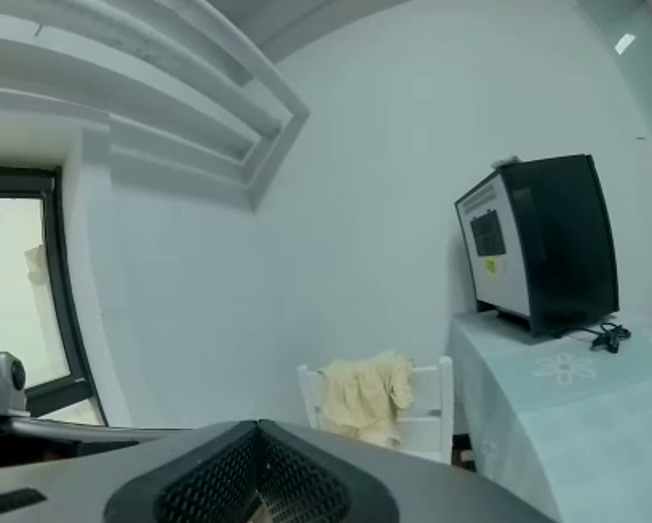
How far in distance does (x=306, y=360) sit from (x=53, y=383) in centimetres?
126.5

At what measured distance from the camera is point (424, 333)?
117.0 centimetres

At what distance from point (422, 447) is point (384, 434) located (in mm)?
155

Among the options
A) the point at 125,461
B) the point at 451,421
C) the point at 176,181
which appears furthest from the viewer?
the point at 176,181

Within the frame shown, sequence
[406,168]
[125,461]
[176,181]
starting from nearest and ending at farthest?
[125,461] < [176,181] < [406,168]

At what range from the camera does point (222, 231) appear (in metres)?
1.172

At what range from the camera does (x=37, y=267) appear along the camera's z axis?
49.5 centimetres

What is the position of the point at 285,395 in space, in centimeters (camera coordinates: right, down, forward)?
(-20.8, 77.4, 124.9)

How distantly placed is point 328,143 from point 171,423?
4.983 ft

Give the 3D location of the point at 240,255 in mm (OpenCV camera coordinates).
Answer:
(-452, -43, 1243)

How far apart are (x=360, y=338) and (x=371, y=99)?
127.1 centimetres

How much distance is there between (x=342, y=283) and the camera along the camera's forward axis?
1.309 m

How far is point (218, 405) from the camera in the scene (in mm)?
807

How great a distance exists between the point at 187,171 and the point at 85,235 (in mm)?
675

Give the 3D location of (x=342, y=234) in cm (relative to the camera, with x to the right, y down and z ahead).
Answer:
(8.9, -14.3, 131.1)

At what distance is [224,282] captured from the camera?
106.9cm

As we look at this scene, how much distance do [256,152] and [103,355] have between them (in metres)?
1.432

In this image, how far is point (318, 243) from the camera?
4.439 ft

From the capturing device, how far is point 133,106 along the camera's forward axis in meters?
0.809

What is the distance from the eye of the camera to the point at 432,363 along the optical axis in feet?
3.767

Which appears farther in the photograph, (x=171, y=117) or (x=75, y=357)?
(x=171, y=117)

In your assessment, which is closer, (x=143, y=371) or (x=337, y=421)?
(x=337, y=421)

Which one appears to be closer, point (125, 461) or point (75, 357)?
point (125, 461)
